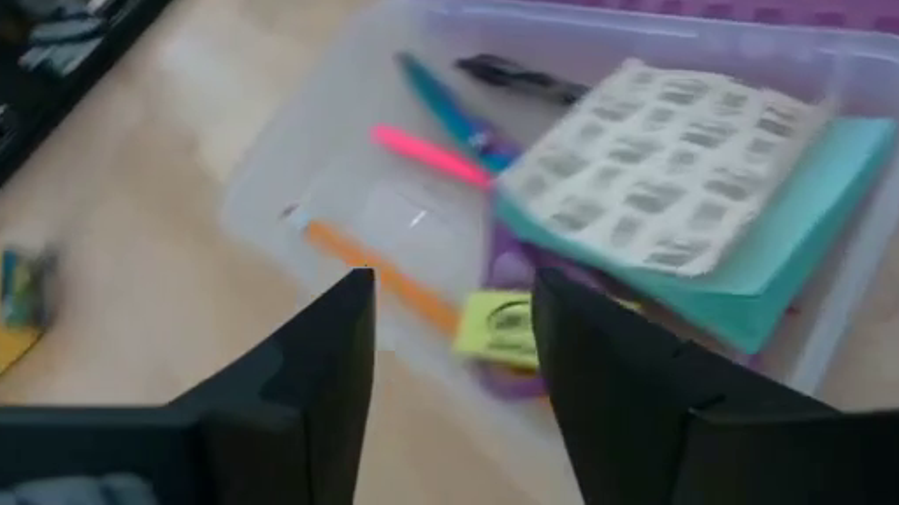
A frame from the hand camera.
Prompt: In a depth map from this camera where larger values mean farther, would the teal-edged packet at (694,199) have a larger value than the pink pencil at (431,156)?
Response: no

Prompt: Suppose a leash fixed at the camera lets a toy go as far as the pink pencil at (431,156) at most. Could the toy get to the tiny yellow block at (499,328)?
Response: yes

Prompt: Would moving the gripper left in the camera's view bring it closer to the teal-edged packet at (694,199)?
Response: no

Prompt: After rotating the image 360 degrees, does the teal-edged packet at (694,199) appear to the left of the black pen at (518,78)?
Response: no

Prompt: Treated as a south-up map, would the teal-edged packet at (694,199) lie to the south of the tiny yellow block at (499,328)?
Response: yes

